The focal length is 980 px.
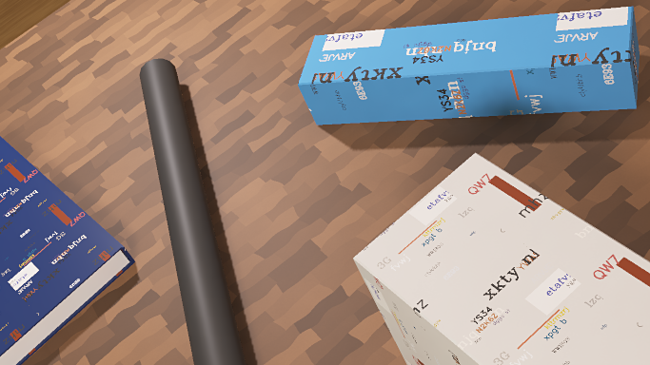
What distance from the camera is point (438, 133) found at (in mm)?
548

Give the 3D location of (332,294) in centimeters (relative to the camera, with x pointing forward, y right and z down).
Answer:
(49.9, 0.4, 5.7)

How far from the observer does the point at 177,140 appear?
22.85 inches

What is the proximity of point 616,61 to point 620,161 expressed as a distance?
50 mm

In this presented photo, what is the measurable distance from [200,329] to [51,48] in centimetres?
34.5

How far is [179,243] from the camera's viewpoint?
0.52 meters

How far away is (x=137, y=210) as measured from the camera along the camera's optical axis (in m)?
0.59

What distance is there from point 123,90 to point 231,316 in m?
0.24

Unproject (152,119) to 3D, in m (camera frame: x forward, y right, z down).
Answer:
(0.602, -0.107, -0.039)

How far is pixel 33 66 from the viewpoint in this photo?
28.74 inches

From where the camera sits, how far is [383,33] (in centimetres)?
56.4

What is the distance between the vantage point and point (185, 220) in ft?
1.74

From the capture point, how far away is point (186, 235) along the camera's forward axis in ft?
1.72

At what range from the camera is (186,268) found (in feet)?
1.67

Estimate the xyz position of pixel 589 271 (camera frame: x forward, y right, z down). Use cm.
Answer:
(35.2, 9.5, 3.2)

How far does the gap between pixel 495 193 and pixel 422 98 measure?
0.16 meters
